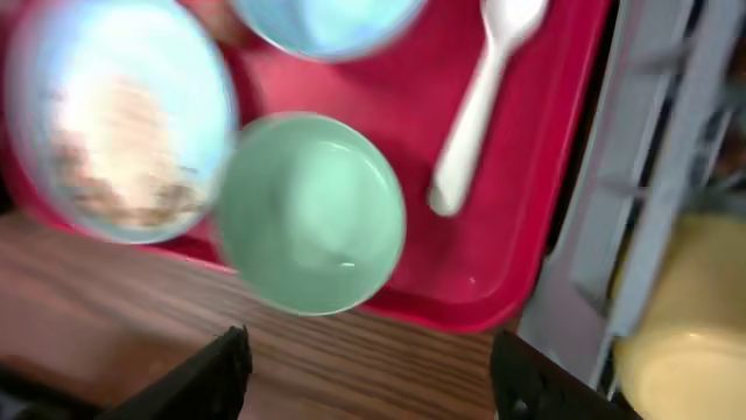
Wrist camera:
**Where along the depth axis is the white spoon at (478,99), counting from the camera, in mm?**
228 millimetres

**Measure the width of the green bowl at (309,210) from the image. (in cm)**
11.9 centimetres

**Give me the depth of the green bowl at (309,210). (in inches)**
10.5 inches

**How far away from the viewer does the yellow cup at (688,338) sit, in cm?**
12.9 centimetres

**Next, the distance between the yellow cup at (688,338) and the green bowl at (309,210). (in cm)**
21.0 centimetres

